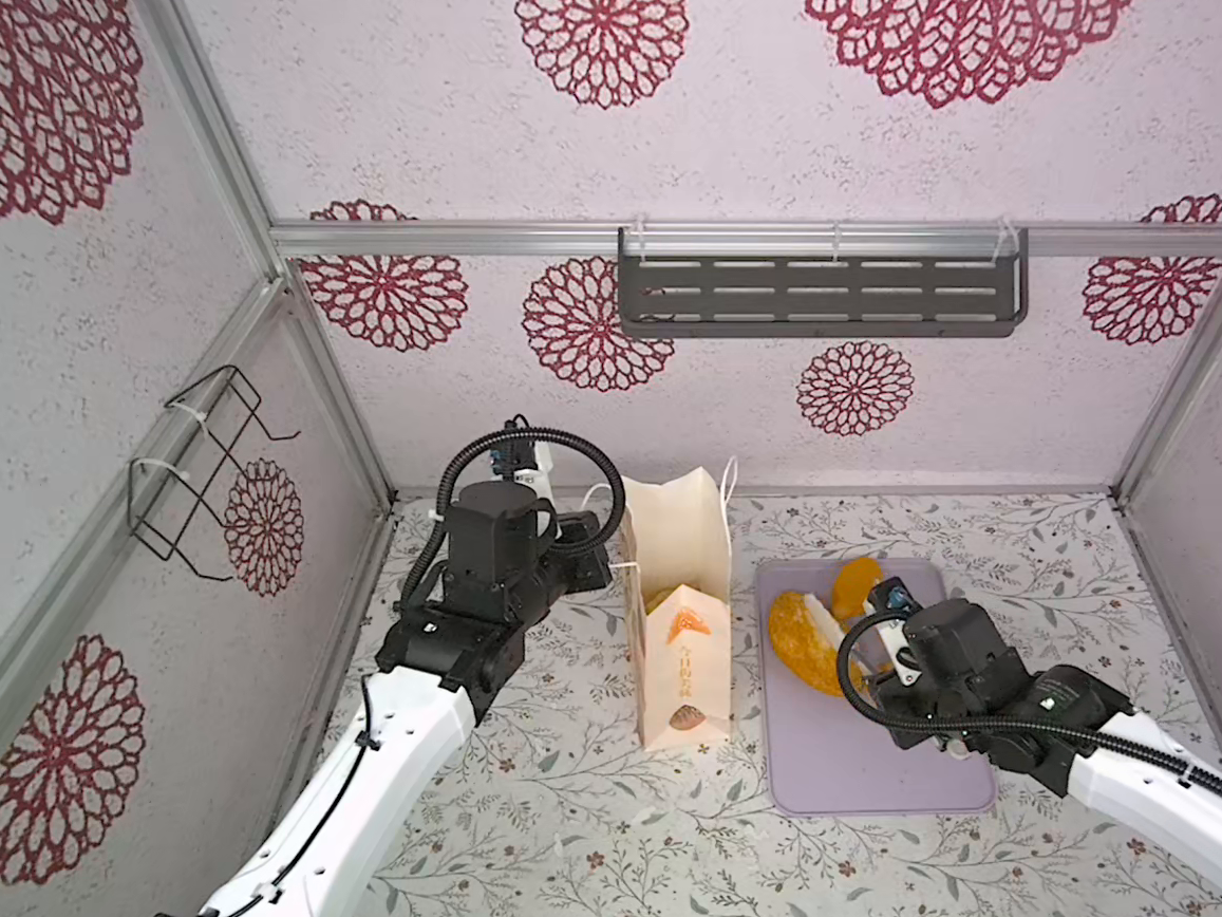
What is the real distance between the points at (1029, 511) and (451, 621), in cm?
95.3
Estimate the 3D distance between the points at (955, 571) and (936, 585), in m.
0.05
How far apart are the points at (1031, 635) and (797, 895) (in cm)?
48.3
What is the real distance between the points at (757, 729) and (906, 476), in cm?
53.0
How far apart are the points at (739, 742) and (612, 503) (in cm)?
45.7
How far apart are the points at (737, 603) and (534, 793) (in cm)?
37.1
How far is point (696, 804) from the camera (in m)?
0.92
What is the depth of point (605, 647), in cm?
106.0
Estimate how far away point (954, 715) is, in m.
0.63
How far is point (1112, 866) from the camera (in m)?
0.87
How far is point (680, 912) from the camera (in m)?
0.84
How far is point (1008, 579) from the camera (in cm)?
113.7
